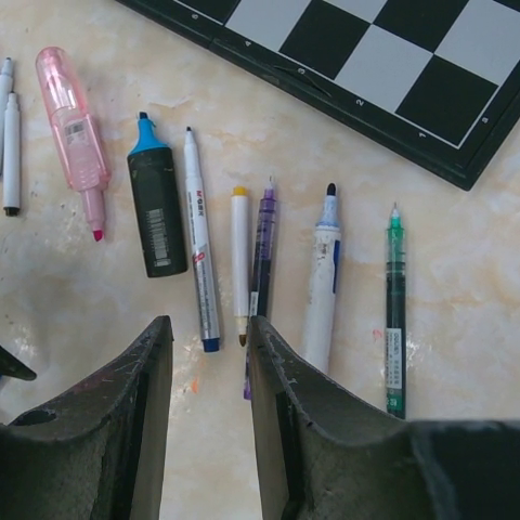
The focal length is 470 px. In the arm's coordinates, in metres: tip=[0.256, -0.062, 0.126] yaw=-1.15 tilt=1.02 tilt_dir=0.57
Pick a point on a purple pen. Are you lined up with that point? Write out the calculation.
Purple pen: at (259, 297)
Where the gripper would land if it went straight down: (263, 326)
Gap right in the picture ≈ -0.001 m
Gap up in the picture ≈ 0.016 m
Picture right, in the arm's axes = (cos(yaw), sin(yaw)) = (cos(-1.15), sin(-1.15)) = (0.408, -0.913)
Picture up, in the arm's axes = (-sin(yaw), cos(yaw)) = (0.913, 0.408)
Move = gap right × picture right + gap up × picture up = -0.001 × (0.408, -0.913) + 0.016 × (0.913, 0.408) = (0.014, 0.007) m
Goal = tip + move = (0.256, -0.062) + (0.014, 0.007) = (0.270, -0.055) m
Distance to move = √(0.014² + 0.007²) = 0.016 m
Lined up (within 0.02 m)? 0.016 < 0.02, so yes
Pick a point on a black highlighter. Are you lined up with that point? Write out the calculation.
Black highlighter: at (151, 167)
Where the gripper would land if it went straight down: (263, 326)
Gap right in the picture ≈ -0.063 m
Gap up in the picture ≈ 0.090 m
Picture right, in the arm's axes = (cos(yaw), sin(yaw)) = (cos(-1.15), sin(-1.15)) = (0.408, -0.913)
Picture up, in the arm's axes = (-sin(yaw), cos(yaw)) = (0.913, 0.408)
Move = gap right × picture right + gap up × picture up = -0.063 × (0.408, -0.913) + 0.090 × (0.913, 0.408) = (0.056, 0.094) m
Goal = tip + move = (0.256, -0.062) + (0.056, 0.094) = (0.312, 0.032) m
Distance to move = √(0.056² + 0.094²) = 0.109 m
Lined up (within 0.02 m)? 0.109 ≥ 0.02, so no
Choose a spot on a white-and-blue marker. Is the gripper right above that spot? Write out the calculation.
White-and-blue marker: at (326, 238)
Where the gripper would land if it went straight down: (263, 326)
Gap right in the picture ≈ 0.036 m
Gap up in the picture ≈ 0.045 m
Picture right, in the arm's axes = (cos(yaw), sin(yaw)) = (cos(-1.15), sin(-1.15)) = (0.408, -0.913)
Picture up, in the arm's axes = (-sin(yaw), cos(yaw)) = (0.913, 0.408)
Move = gap right × picture right + gap up × picture up = 0.036 × (0.408, -0.913) + 0.045 × (0.913, 0.408) = (0.056, -0.015) m
Goal = tip + move = (0.256, -0.062) + (0.056, -0.015) = (0.312, -0.077) m
Distance to move = √(0.056² + (-0.015)²) = 0.058 m
Lined up (within 0.02 m)? 0.058 ≥ 0.02, so no
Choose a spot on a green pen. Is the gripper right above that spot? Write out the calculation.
Green pen: at (397, 232)
Where the gripper would land if it went straight down: (263, 326)
Gap right in the picture ≈ 0.071 m
Gap up in the picture ≈ 0.049 m
Picture right, in the arm's axes = (cos(yaw), sin(yaw)) = (cos(-1.15), sin(-1.15)) = (0.408, -0.913)
Picture up, in the arm's axes = (-sin(yaw), cos(yaw)) = (0.913, 0.408)
Move = gap right × picture right + gap up × picture up = 0.071 × (0.408, -0.913) + 0.049 × (0.913, 0.408) = (0.074, -0.045) m
Goal = tip + move = (0.256, -0.062) + (0.074, -0.045) = (0.330, -0.107) m
Distance to move = √(0.074² + (-0.045)²) = 0.087 m
Lined up (within 0.02 m)? 0.087 ≥ 0.02, so no
